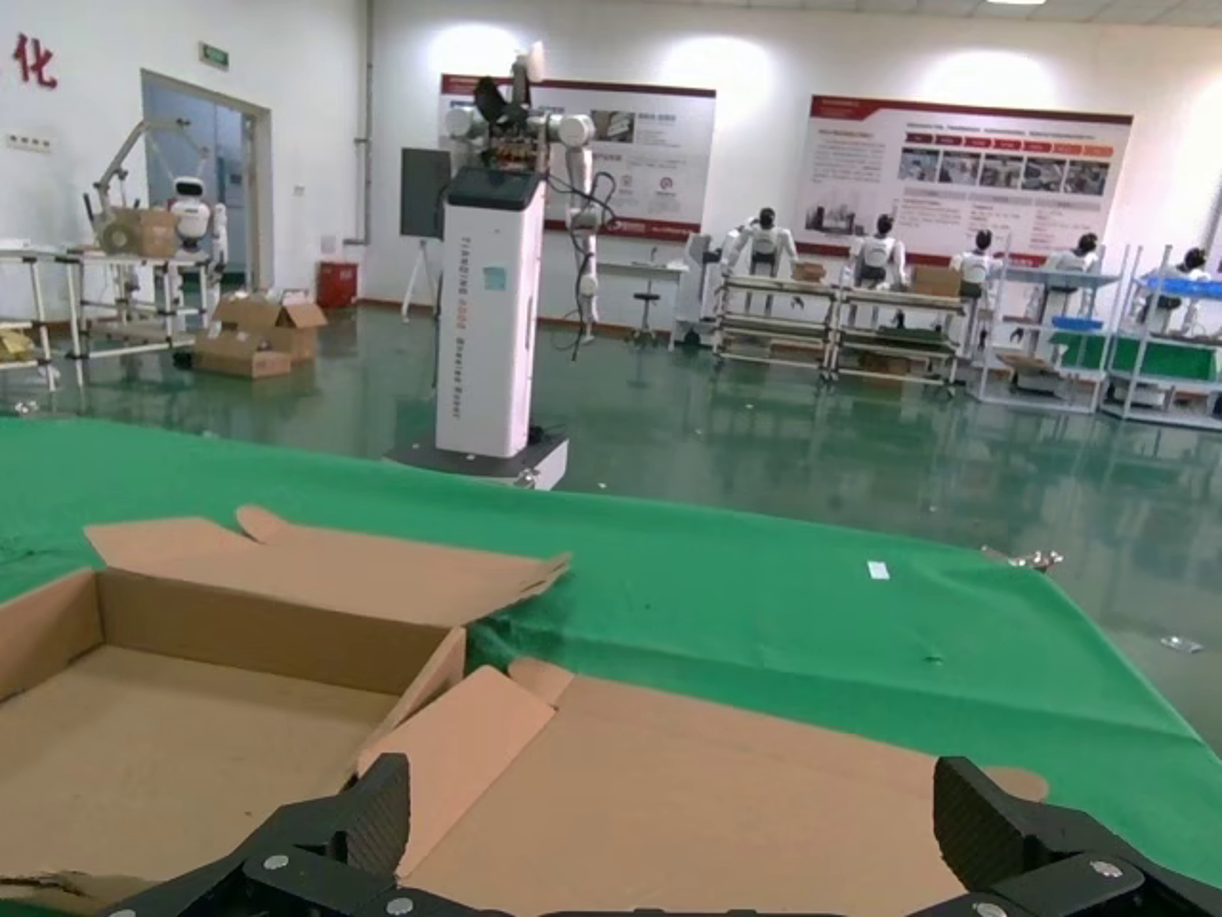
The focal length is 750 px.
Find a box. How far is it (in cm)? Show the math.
Location: (930, 281)
Edge pixels: (913, 278), (960, 284)
Span in pixels = √((960 - 913)² + (284 - 278)²) = 47 px
True span ≈ 34.4 cm
Distance = focal length · true span / span in pixels = 750 · 34.4 / 47 = 548.9 cm
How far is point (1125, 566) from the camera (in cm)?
287.8
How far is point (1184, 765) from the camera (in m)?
0.459
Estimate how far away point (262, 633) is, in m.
0.470
